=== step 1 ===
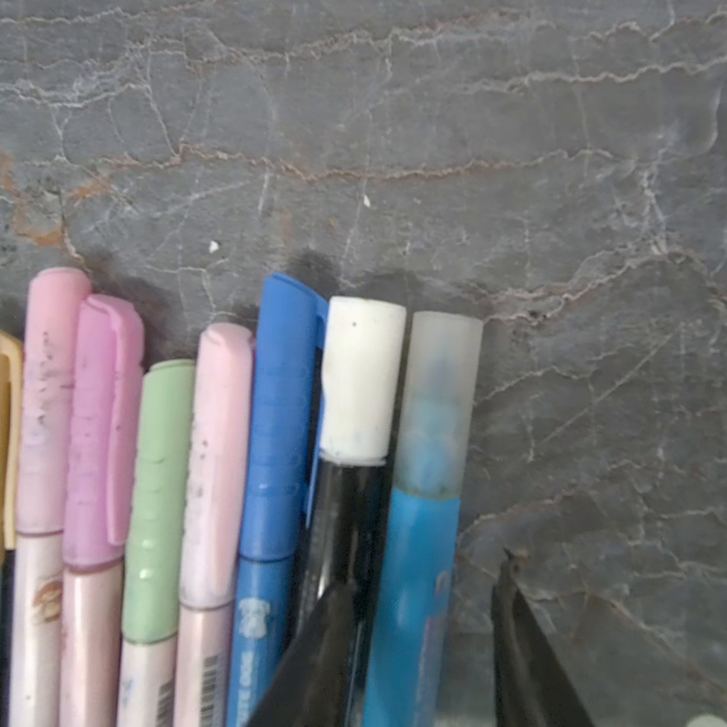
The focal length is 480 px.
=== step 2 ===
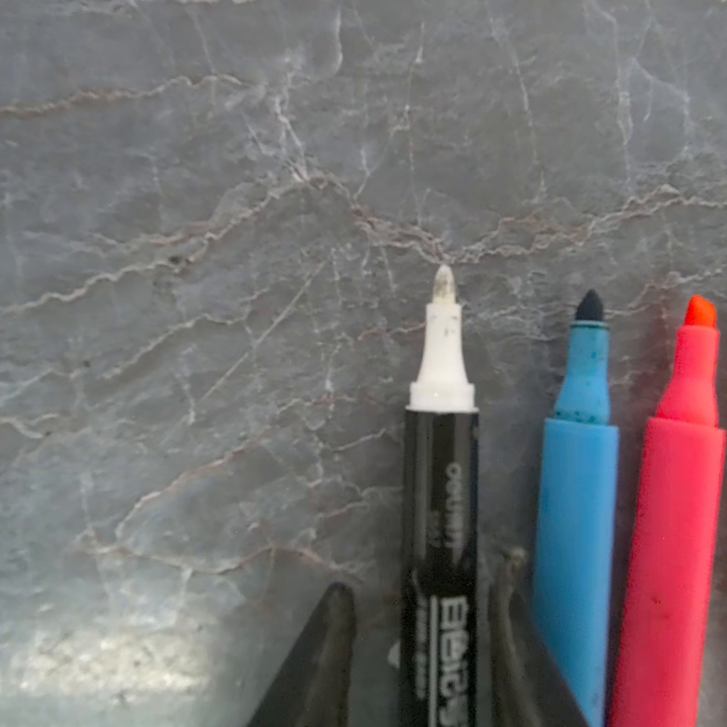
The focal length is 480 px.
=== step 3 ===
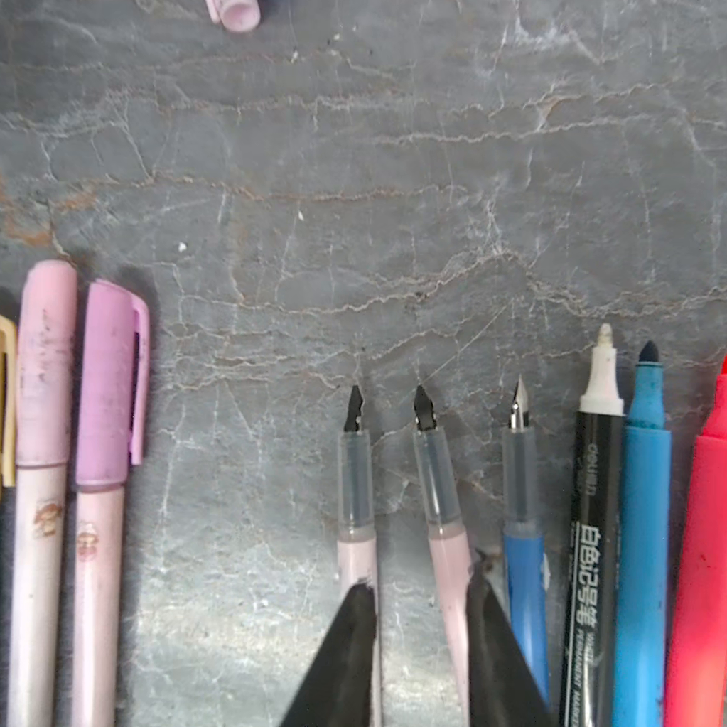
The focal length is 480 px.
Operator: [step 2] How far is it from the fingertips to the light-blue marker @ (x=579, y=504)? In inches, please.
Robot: 1.5 in
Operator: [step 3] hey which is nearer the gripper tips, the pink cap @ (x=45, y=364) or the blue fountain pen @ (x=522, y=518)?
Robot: the blue fountain pen
